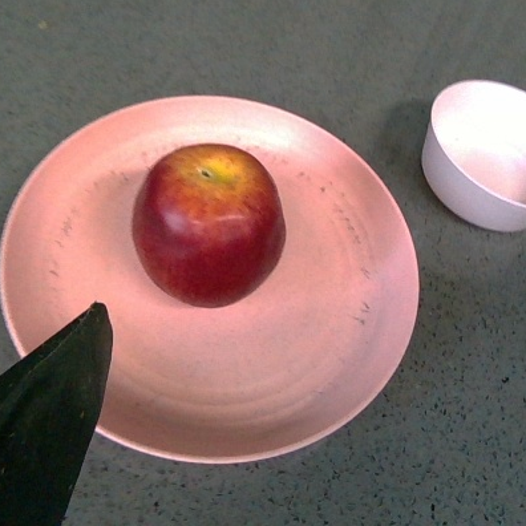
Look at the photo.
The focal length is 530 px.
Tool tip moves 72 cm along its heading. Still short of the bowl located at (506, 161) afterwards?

No.

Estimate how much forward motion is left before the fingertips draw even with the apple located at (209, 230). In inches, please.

Roughly 5.0 in.

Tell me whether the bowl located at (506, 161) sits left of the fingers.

No.

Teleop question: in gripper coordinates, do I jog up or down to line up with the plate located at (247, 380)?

The gripper should go down.

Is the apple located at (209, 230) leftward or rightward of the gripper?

Easy: left.

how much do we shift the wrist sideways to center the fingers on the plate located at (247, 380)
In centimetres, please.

Just about 2.1 cm left.

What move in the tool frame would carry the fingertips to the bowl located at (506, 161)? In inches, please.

Go 6.8 in right, 3.8 in down and 11.5 in forward.

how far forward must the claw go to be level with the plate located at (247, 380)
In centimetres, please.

Still 11.3 cm.

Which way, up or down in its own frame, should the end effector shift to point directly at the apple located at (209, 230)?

It's down.

